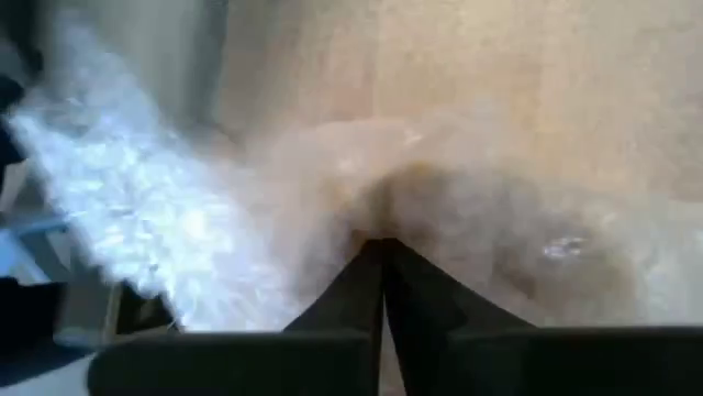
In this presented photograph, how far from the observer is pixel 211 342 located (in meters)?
0.03

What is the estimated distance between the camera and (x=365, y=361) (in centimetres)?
3.5

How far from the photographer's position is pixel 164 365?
1.33 inches

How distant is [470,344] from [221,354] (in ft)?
0.11

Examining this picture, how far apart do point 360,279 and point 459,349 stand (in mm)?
29

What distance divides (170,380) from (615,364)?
0.04 meters

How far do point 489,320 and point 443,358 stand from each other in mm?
11

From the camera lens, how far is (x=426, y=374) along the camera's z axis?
0.209 ft

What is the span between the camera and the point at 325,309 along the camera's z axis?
0.06 metres

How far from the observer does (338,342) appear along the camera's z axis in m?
0.03

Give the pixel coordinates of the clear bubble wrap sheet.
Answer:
(221, 208)

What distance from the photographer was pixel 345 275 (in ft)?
0.26

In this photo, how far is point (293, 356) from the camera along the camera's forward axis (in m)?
0.03

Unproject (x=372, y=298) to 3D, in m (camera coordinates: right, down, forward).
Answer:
(0.004, 0.019, 0.069)

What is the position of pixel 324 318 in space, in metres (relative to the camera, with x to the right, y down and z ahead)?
(-0.004, 0.020, 0.061)
